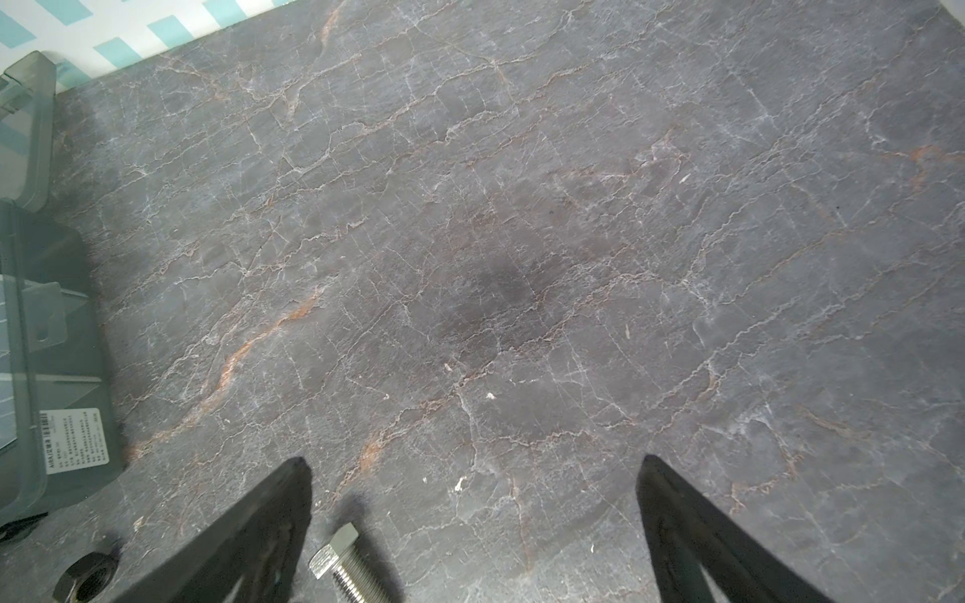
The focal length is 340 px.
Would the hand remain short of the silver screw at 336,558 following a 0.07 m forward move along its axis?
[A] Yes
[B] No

B

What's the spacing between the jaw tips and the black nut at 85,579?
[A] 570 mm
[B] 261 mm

B

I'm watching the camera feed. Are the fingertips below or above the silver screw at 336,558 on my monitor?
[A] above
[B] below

A

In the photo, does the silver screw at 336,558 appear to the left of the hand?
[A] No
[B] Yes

B

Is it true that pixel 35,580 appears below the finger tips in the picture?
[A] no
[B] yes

B

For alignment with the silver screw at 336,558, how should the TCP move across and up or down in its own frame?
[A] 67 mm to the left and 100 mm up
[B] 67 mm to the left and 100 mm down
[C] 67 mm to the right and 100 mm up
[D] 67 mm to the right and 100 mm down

B

